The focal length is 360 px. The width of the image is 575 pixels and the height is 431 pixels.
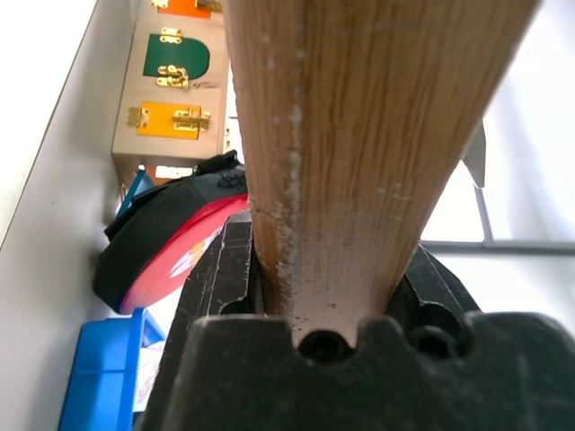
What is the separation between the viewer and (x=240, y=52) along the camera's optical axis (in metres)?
0.054

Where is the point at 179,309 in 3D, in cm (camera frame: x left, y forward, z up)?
(1.8, 6.3, -1.7)

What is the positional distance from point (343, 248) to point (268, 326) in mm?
18

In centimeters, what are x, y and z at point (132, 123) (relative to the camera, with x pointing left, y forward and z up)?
(19.9, 46.6, 12.1)

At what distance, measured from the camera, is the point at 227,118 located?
19.05 inches

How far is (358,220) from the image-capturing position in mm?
63

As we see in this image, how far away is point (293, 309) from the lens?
7.5 centimetres

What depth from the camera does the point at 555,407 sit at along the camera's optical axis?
44mm

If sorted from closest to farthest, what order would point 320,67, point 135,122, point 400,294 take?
point 320,67
point 400,294
point 135,122

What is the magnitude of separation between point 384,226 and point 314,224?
0.040 feet

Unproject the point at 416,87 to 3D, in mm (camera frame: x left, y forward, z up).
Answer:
(-20, 52, 19)

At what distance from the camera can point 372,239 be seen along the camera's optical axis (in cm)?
6.1

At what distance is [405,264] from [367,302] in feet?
0.042

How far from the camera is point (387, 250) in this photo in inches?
2.45

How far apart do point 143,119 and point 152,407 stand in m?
0.468

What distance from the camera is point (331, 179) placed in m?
0.063

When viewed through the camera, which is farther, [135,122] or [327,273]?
[135,122]

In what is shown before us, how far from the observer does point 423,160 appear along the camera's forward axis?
0.203 feet

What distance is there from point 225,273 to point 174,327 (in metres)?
0.013

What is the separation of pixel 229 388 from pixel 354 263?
2.9 centimetres

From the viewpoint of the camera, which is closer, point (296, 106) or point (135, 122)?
point (296, 106)

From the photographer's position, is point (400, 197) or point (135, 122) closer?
point (400, 197)

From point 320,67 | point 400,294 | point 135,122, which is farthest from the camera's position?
point 135,122
